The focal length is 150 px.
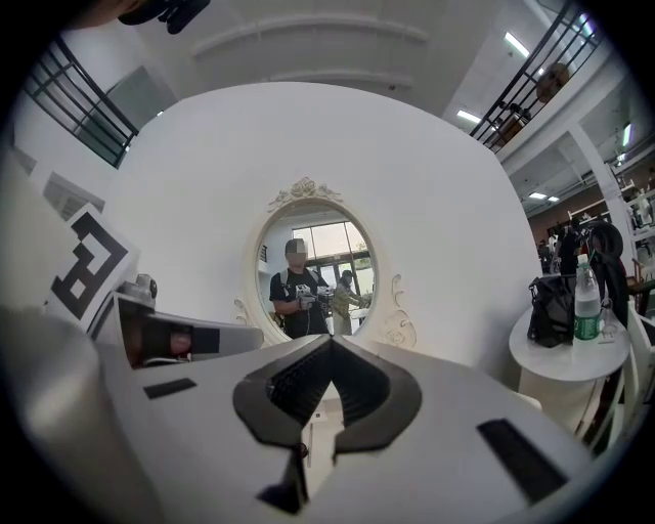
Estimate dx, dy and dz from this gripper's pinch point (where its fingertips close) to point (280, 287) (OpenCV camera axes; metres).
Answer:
(-0.171, 0.036, 0.439)

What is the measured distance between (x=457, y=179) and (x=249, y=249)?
1127 millimetres

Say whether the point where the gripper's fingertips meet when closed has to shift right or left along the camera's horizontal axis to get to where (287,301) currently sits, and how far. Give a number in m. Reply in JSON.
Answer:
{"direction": "left", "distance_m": 0.146}

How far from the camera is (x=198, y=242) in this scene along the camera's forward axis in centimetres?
51.9

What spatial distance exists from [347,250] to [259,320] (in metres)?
0.406

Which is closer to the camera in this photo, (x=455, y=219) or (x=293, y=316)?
(x=293, y=316)

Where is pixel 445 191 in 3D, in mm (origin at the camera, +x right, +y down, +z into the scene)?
(589, -360, 639)

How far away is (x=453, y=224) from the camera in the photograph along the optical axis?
60.1 cm

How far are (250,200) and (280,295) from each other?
0.402 meters

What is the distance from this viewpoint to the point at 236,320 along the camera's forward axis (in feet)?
1.617

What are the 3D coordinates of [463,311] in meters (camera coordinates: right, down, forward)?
(0.569, 0.210, 0.524)

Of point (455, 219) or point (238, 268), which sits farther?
point (455, 219)

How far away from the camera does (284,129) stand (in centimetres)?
64.6

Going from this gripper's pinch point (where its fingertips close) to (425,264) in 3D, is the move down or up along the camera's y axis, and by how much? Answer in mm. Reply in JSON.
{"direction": "up", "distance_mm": 45}

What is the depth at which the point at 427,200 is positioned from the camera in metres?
0.614

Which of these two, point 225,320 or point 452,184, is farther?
point 452,184

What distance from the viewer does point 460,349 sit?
19.33 inches

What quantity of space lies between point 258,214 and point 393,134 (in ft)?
2.815

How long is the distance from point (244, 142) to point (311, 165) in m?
0.400

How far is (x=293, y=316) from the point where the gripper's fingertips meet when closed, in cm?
45.9

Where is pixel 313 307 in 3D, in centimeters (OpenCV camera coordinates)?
(-5.7, 16.0, 53.7)

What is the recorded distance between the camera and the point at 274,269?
0.555 meters

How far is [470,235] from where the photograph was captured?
59.9 centimetres

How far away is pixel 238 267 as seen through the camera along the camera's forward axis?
52.4 cm

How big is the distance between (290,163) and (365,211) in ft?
1.299
